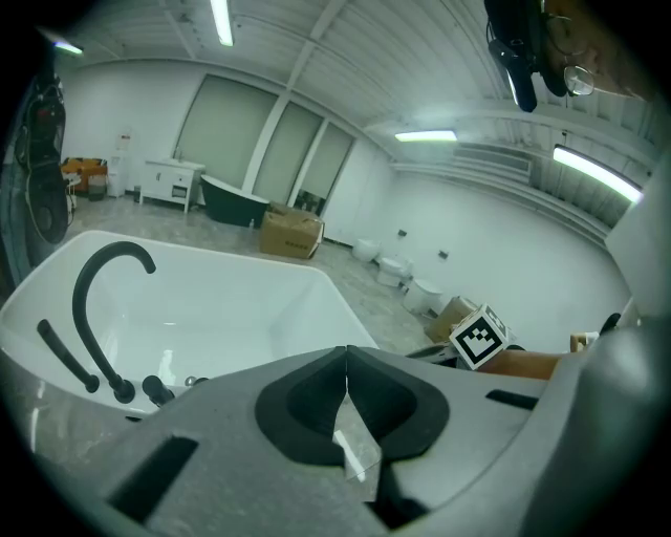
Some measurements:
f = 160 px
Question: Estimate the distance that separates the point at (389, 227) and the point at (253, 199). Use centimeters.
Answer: 313.3 cm.

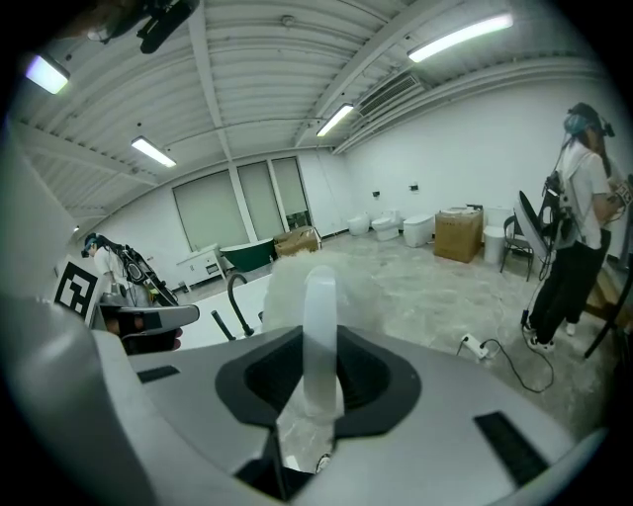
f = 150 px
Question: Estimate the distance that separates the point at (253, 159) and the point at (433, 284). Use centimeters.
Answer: 461.1 cm.

